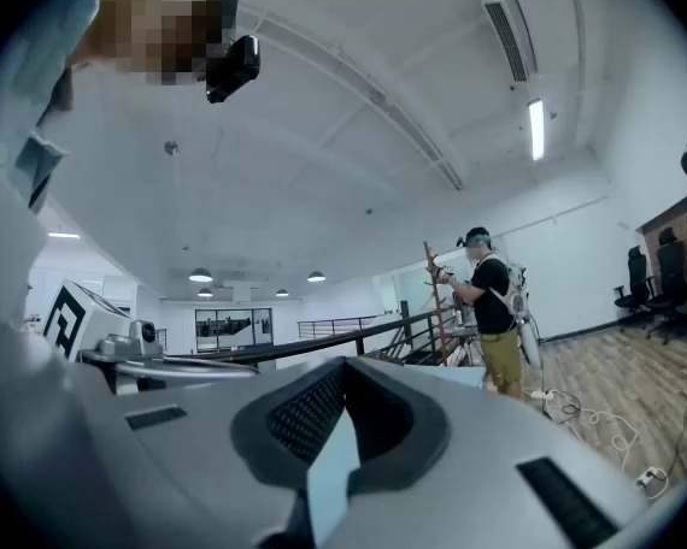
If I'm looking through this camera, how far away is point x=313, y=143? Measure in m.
2.37 meters, roughly.
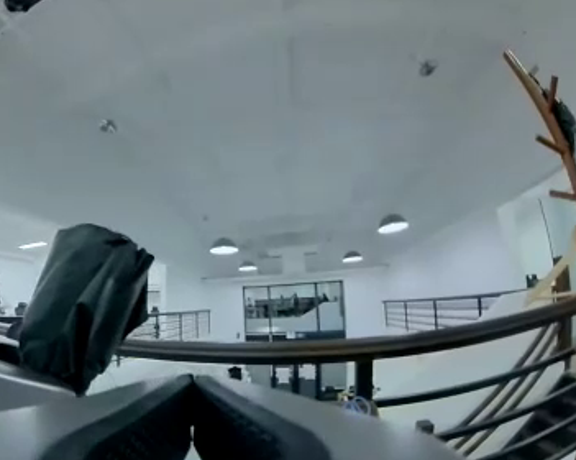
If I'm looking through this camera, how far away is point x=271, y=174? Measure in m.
4.66 meters, roughly.
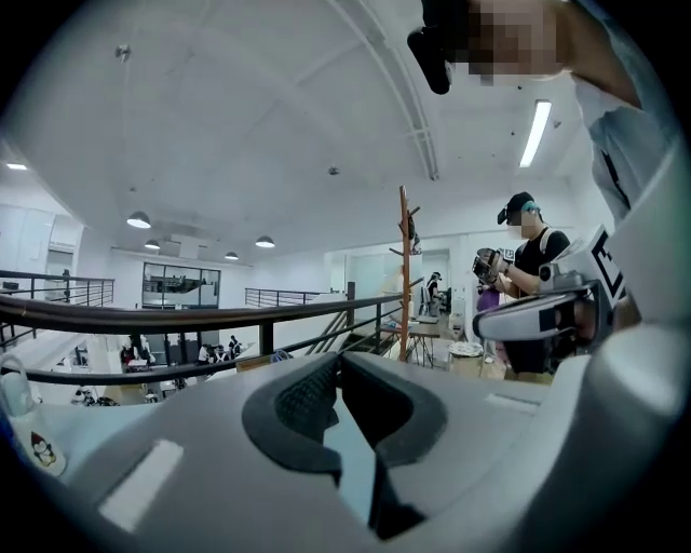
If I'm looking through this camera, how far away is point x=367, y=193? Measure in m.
3.76 meters, roughly.
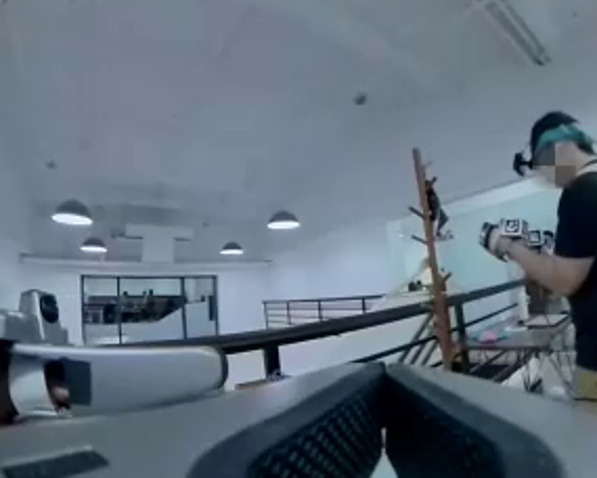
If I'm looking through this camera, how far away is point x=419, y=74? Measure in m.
3.32 meters, roughly.
